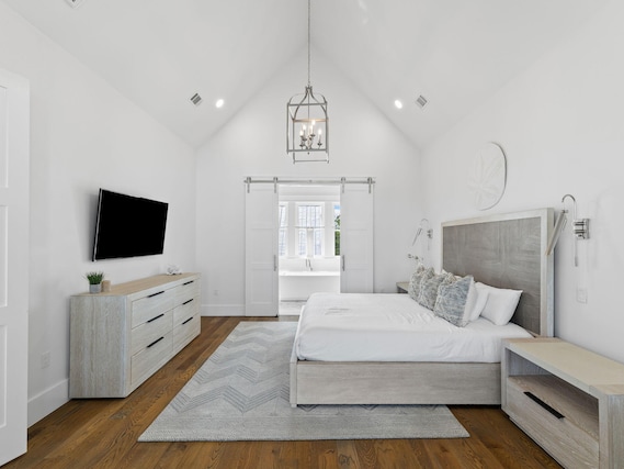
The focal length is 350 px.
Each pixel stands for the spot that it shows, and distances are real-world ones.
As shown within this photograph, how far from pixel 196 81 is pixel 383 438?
425cm

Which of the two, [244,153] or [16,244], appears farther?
[244,153]

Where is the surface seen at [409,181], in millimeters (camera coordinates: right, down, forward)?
(1660, -892, 5919)

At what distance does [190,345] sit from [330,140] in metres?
3.80

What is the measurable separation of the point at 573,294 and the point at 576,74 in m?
1.58

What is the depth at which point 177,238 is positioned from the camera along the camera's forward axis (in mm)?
5136

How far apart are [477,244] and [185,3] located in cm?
374

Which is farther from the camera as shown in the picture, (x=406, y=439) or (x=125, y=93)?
(x=125, y=93)

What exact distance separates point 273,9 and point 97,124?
2.55 m

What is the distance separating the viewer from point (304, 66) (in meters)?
5.91

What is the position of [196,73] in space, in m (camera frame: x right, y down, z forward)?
(-1.37, -1.92, 4.18)

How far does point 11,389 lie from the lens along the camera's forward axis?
6.81ft

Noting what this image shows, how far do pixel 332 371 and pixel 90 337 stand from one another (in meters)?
1.96

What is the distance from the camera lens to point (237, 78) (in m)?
4.96

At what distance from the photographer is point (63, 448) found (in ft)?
7.21

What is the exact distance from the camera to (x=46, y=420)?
2547mm

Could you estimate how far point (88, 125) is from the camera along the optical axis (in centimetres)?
309

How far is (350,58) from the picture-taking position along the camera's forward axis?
5.24 metres

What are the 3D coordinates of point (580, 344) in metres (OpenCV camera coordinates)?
(1.89, 0.77, 2.44)

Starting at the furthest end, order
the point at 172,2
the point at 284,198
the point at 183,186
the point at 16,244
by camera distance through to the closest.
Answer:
the point at 284,198 → the point at 183,186 → the point at 172,2 → the point at 16,244

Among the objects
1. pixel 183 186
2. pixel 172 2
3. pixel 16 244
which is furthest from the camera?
pixel 183 186

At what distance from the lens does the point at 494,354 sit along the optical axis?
2.65 metres
